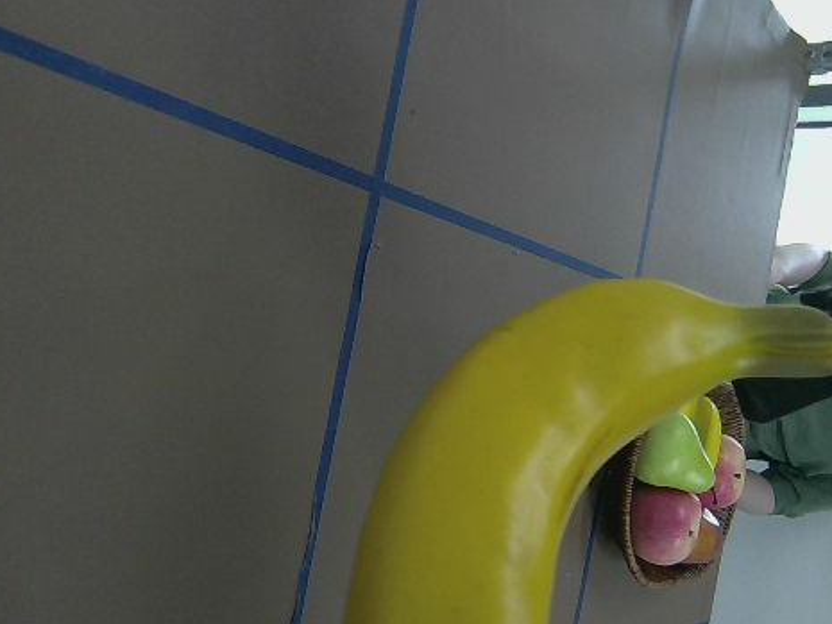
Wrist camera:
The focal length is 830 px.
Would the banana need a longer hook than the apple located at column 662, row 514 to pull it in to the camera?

no

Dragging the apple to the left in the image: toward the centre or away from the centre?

toward the centre

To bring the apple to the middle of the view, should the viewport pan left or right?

right

